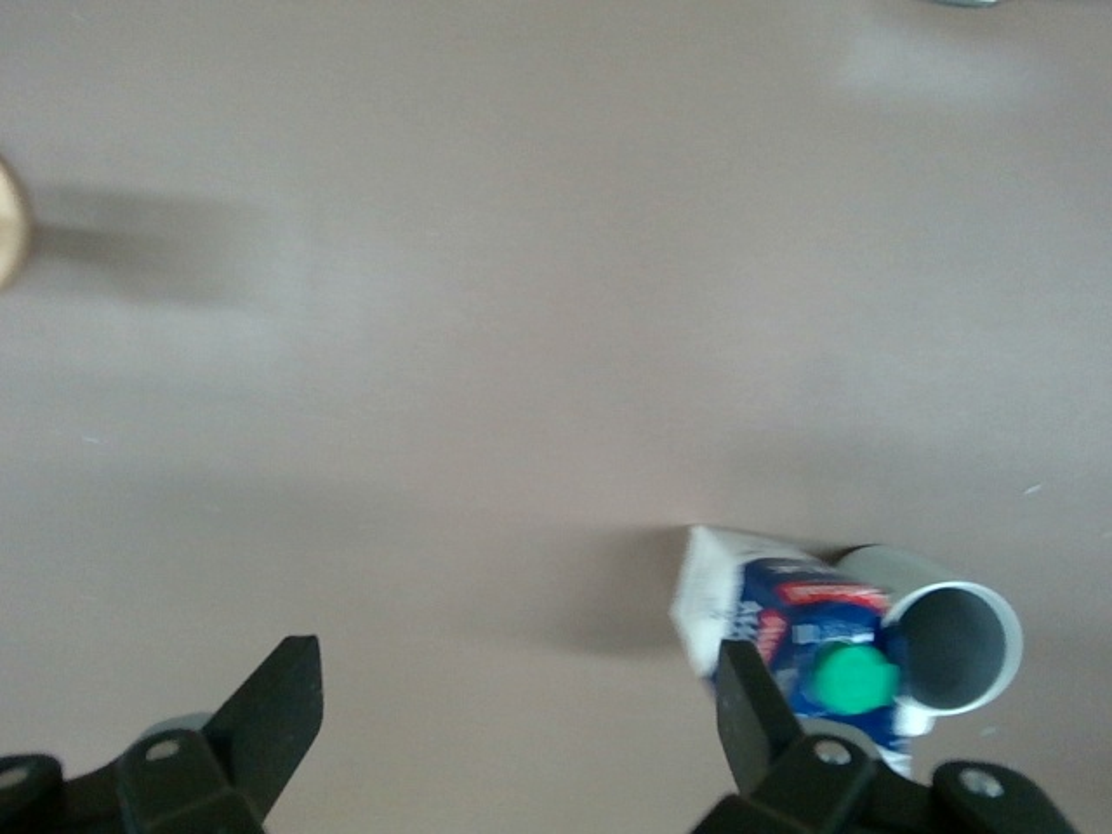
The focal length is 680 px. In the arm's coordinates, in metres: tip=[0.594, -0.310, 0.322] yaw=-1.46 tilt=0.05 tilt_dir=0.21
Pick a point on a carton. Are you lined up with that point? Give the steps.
Carton: at (782, 617)
Spot straight below the gripper: (550, 490)
Error right in the picture ≈ 0.115 m
Error up in the picture ≈ -0.039 m
Picture right, in the arm's axes = (cos(yaw), sin(yaw)) = (cos(-1.46), sin(-1.46)) = (0.111, -0.994)
Picture up, in the arm's axes = (-sin(yaw), cos(yaw)) = (0.994, 0.111)
Move = error right × picture right + error up × picture up = 0.115 × (0.111, -0.994) + (-0.039) × (0.994, 0.111) = (-0.026, -0.119) m
New position = tip + move = (0.594, -0.310) + (-0.026, -0.119) = (0.568, -0.429) m
Length of the move = √((-0.026)² + (-0.119)²) = 0.122 m
Lined up (within 0.02 m)? 0.122 ≥ 0.02, so no
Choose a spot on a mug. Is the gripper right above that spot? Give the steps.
Mug: at (947, 642)
Spot straight below the gripper: (550, 490)
Error right in the picture ≈ 0.268 m
Error up in the picture ≈ -0.102 m
Picture right, in the arm's axes = (cos(yaw), sin(yaw)) = (cos(-1.46), sin(-1.46)) = (0.111, -0.994)
Picture up, in the arm's axes = (-sin(yaw), cos(yaw)) = (0.994, 0.111)
Move = error right × picture right + error up × picture up = 0.268 × (0.111, -0.994) + (-0.102) × (0.994, 0.111) = (-0.072, -0.278) m
New position = tip + move = (0.594, -0.310) + (-0.072, -0.278) = (0.522, -0.588) m
Length of the move = √((-0.072)² + (-0.278)²) = 0.287 m
Lined up (within 0.02 m)? 0.287 ≥ 0.02, so no
